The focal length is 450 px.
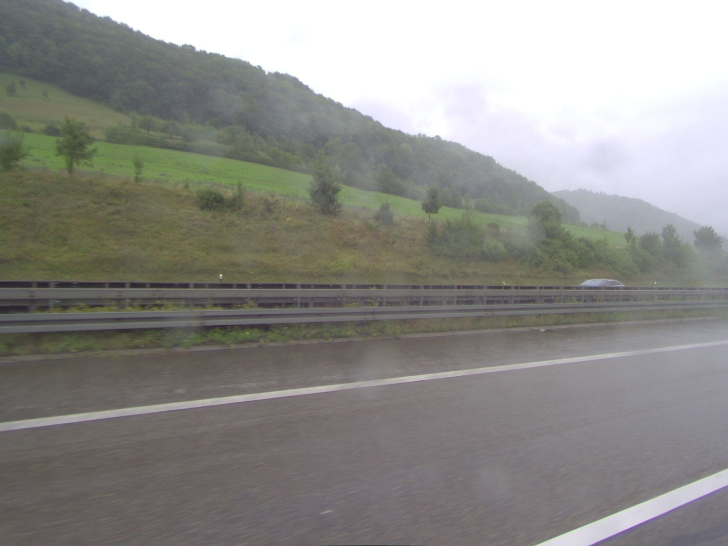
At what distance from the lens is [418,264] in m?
40.9

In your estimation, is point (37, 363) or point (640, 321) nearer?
point (37, 363)

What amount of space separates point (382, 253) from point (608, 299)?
88.6 ft

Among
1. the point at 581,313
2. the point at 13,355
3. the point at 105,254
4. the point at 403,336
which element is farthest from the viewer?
the point at 105,254

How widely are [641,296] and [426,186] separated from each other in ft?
119

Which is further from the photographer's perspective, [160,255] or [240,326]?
[160,255]

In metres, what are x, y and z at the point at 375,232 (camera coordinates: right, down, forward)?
(1.20, -3.85, 44.83)

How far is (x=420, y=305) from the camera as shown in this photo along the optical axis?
11.7m

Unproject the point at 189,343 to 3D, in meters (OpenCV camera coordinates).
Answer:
(-3.45, 1.34, 8.95)

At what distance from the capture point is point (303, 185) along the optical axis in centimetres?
4609

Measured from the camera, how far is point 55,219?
31503 millimetres

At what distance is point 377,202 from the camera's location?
49.4m

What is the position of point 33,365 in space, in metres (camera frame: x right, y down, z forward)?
(-5.69, 1.54, 7.85)

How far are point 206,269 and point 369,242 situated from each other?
16424 mm

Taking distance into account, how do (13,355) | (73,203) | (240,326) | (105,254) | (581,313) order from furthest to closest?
(73,203) > (105,254) > (581,313) > (240,326) > (13,355)

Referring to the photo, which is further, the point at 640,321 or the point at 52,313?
the point at 640,321

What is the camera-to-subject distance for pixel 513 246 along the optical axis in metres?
51.6

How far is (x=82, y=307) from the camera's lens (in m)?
8.76

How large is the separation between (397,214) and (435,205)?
4564mm

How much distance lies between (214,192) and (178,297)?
31345 millimetres

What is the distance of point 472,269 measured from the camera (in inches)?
1698

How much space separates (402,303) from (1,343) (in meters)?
8.29

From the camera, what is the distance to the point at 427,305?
1184cm
